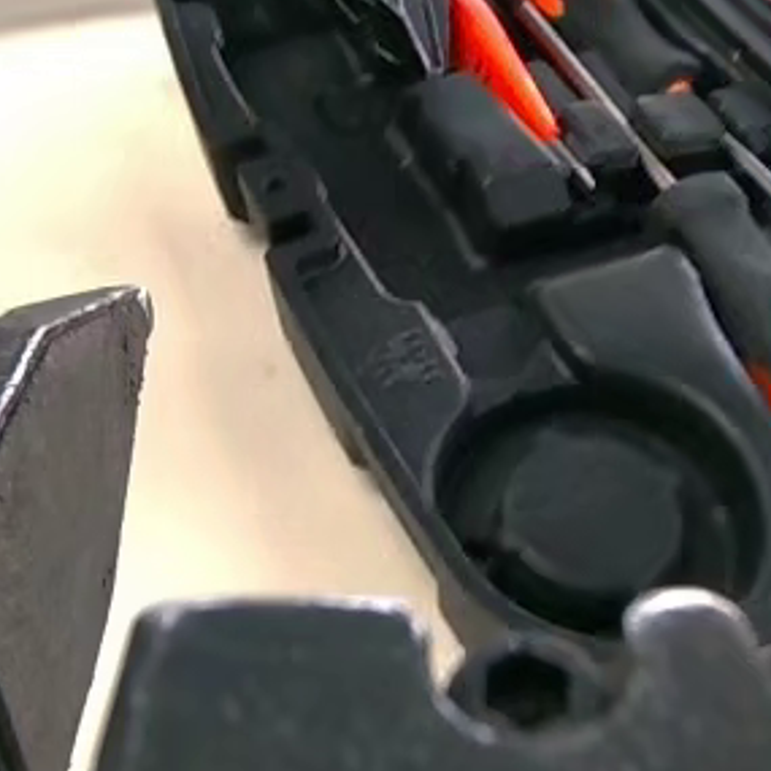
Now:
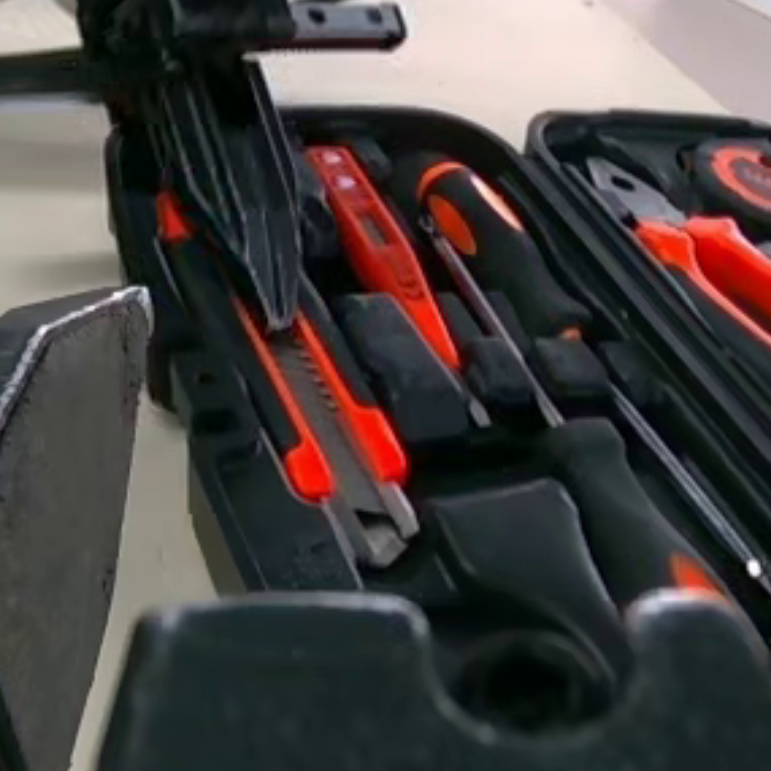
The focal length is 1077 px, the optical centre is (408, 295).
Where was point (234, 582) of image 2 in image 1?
[328, 393]
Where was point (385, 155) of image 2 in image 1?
out of view
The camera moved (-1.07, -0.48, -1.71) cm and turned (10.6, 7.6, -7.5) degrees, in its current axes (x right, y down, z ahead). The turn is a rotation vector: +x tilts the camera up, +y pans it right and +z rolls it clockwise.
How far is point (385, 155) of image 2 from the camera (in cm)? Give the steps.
Match in image 1: out of view, so can't triangulate
Estimated depth ≈ 34.1 cm
